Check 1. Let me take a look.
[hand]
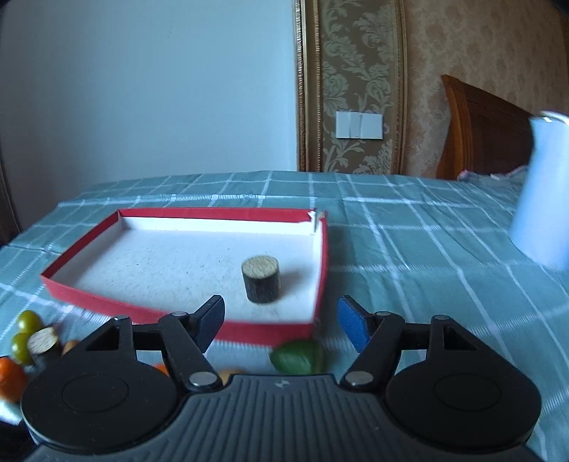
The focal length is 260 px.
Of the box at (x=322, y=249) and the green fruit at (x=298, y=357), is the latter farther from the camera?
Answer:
No
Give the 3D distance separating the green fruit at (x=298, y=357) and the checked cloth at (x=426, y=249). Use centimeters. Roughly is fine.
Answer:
25 centimeters
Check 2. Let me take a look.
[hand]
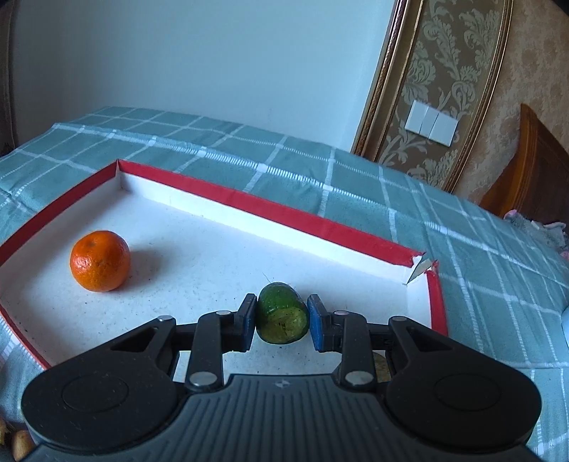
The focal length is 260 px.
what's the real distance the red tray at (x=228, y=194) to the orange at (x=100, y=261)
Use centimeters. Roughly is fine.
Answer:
12 centimeters
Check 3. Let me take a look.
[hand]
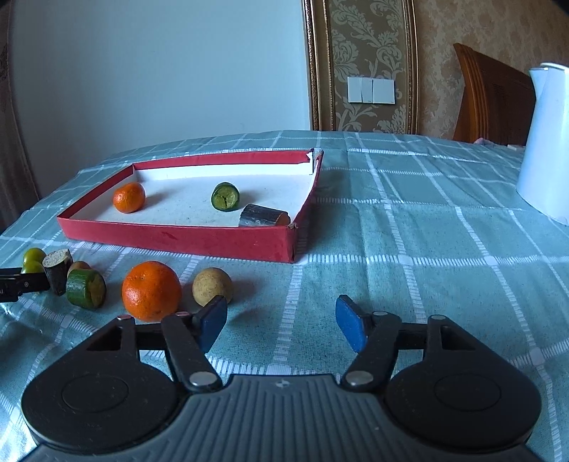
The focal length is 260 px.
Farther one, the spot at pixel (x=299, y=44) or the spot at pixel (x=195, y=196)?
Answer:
The spot at pixel (x=299, y=44)
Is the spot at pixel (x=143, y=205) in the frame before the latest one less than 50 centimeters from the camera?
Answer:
Yes
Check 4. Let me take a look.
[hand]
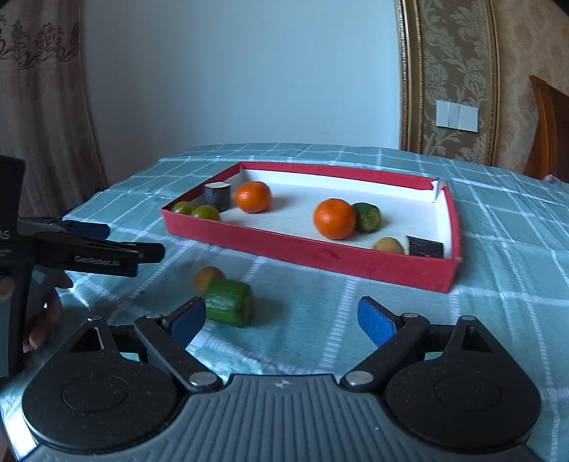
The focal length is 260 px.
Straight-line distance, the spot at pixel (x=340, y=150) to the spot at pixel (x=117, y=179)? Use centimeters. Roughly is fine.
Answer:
99 centimeters
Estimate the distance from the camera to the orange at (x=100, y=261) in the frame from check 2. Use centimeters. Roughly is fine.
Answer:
14 centimeters
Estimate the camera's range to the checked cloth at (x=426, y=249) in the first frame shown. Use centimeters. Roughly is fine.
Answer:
32 centimeters
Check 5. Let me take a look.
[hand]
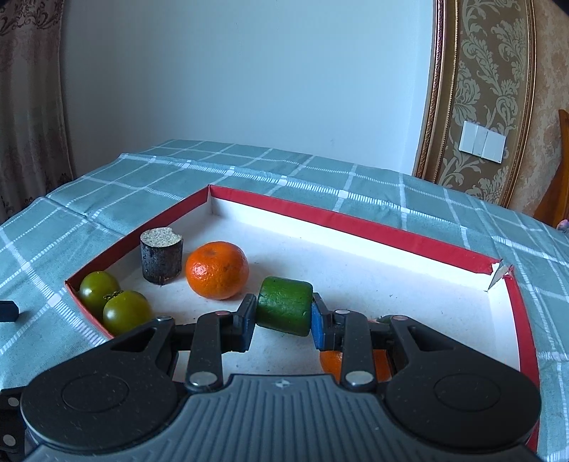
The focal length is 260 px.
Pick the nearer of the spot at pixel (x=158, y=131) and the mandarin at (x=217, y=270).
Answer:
The mandarin at (x=217, y=270)
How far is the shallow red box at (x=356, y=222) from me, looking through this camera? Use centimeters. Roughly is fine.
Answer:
24 centimeters
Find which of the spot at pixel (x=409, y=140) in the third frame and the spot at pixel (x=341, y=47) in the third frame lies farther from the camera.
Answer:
The spot at pixel (x=341, y=47) in the third frame
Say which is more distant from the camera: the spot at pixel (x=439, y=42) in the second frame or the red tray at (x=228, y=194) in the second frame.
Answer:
The spot at pixel (x=439, y=42) in the second frame
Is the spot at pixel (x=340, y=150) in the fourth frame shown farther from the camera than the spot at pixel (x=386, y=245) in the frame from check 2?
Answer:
Yes
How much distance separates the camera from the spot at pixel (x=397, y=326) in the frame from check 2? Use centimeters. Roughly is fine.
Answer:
8 centimeters
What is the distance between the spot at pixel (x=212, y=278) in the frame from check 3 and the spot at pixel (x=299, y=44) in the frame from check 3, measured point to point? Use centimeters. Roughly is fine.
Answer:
88 centimeters
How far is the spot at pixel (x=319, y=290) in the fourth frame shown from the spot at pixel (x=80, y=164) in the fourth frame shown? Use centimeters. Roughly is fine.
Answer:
119 centimeters
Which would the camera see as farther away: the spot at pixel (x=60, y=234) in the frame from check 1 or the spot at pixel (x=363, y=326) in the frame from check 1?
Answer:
The spot at pixel (x=60, y=234) in the frame from check 1
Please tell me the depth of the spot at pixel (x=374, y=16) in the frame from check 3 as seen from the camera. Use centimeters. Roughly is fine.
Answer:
62 centimeters
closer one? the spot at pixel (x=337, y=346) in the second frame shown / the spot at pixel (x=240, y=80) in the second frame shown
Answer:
The spot at pixel (x=337, y=346) in the second frame shown
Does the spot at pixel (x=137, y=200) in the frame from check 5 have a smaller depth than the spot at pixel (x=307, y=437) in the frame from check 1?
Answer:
No
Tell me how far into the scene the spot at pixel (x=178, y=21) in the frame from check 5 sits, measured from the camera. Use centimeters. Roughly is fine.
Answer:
56 centimeters
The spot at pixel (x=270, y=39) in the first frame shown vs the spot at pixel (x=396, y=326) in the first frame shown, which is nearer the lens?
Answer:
The spot at pixel (x=396, y=326) in the first frame shown
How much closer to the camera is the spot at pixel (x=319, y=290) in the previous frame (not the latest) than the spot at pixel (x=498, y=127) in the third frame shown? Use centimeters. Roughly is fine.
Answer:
56 centimeters
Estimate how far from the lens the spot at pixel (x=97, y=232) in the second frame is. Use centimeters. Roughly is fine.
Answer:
15 centimeters
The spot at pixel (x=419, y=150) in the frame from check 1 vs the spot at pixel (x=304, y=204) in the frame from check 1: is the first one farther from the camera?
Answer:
Yes
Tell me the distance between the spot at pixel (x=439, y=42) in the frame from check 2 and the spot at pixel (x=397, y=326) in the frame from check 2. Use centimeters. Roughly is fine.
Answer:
77 centimeters
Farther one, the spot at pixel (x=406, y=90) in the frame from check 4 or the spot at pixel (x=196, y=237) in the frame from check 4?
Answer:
The spot at pixel (x=406, y=90) in the frame from check 4
